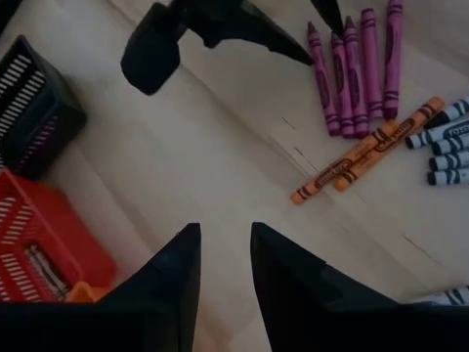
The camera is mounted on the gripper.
range to the magenta crayon at column 395, row 45 from gripper tips (inches): 7.6
the red basket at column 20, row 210 offset from fingertips along pointing direction (inches): 8.2
required lateral move for the brown-orange crayon stick at column 430, row 109: right
vertical aim offset for the brown-orange crayon stick at column 430, row 109, gripper frame (inches): up: 1.0
the brown-orange crayon stick at column 430, row 109 approach-axis distance ahead of gripper (inches): 4.2
the red basket left-right offset relative to the gripper (inches): left: 7.8
